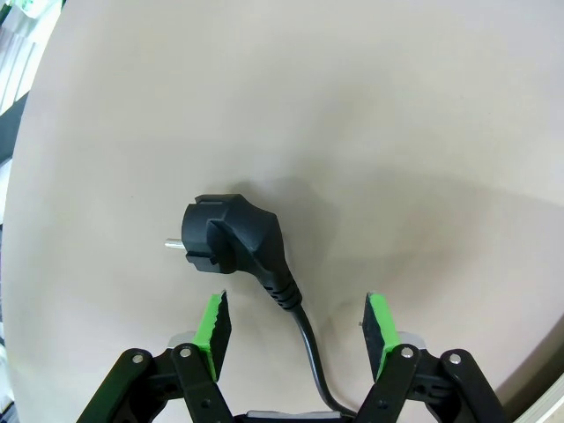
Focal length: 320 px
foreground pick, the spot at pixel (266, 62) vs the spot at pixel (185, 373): the spot at pixel (185, 373)
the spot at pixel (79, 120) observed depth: 151 millimeters
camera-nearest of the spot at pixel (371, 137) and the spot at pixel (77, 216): the spot at pixel (371, 137)
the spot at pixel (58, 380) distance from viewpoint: 225 millimeters
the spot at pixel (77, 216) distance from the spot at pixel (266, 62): 143 millimeters
